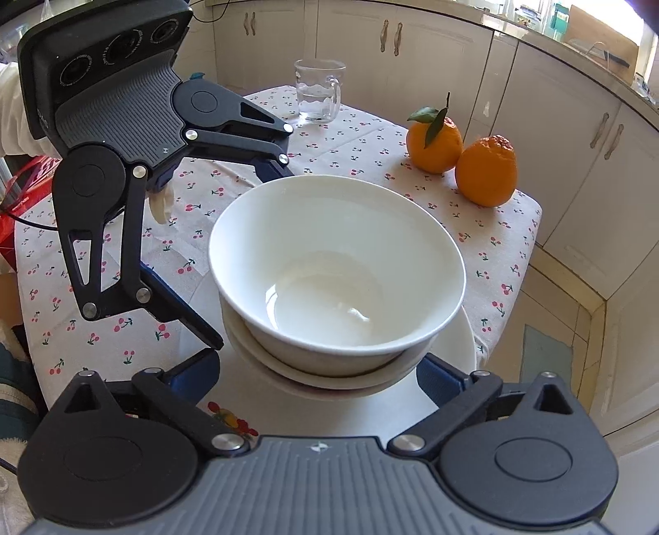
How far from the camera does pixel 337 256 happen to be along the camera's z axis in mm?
149

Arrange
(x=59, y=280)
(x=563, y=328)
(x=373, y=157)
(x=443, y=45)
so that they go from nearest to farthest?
(x=59, y=280) < (x=373, y=157) < (x=443, y=45) < (x=563, y=328)

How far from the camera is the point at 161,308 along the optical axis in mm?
135

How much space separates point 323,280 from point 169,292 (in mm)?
75

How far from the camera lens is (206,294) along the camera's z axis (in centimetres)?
22.9

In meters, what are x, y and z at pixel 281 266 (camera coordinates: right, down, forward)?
(-0.018, -0.008, 0.143)

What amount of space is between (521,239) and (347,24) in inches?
45.59

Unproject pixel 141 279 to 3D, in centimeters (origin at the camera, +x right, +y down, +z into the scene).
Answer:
(-8.3, -0.2, 12.7)

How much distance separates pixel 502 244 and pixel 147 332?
36.1cm

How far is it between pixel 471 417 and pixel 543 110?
1.067 m

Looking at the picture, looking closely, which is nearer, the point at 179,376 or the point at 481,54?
the point at 179,376

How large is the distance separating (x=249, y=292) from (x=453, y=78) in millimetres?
1103

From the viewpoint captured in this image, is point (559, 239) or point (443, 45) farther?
point (559, 239)

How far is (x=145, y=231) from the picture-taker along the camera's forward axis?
27.9 centimetres

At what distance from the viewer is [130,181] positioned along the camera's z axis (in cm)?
12.6

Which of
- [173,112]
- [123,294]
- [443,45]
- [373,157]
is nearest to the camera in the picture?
[123,294]

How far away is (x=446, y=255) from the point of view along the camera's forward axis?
119mm

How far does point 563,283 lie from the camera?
942 mm

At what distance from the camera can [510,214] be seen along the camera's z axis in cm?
33.6

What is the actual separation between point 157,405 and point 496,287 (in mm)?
289

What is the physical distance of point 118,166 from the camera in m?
0.122

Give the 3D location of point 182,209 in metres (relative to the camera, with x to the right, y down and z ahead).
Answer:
(-0.147, -0.079, 0.301)

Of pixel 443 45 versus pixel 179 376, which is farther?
pixel 443 45
